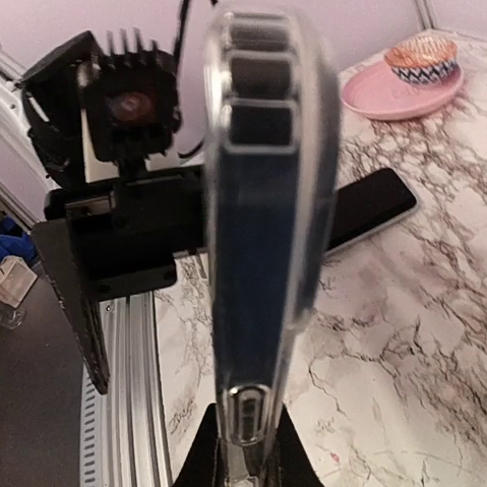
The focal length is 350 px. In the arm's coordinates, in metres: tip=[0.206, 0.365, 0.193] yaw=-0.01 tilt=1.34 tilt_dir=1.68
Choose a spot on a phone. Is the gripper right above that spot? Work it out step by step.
Phone: pixel (372, 202)
Spot straight below the gripper: (354, 484)
Offset right in the picture ≈ 0.080 m
Offset up in the picture ≈ 0.251 m
Picture right, in the arm's axes = (cos(yaw), sin(yaw)) = (cos(-0.01), sin(-0.01)) = (1.000, -0.010)
Picture up, in the arm's axes = (-sin(yaw), cos(yaw)) = (0.010, 1.000)
Move = offset right × picture right + offset up × picture up = 0.080 × (1.000, -0.010) + 0.251 × (0.010, 1.000) = (0.083, 0.250) m
Goal = tip + move = (0.206, 0.365) + (0.083, 0.250) = (0.289, 0.615) m
Distance to move = √(0.083² + 0.250²) = 0.263 m
Lined up (within 0.02 m)? 0.263 ≥ 0.02, so no
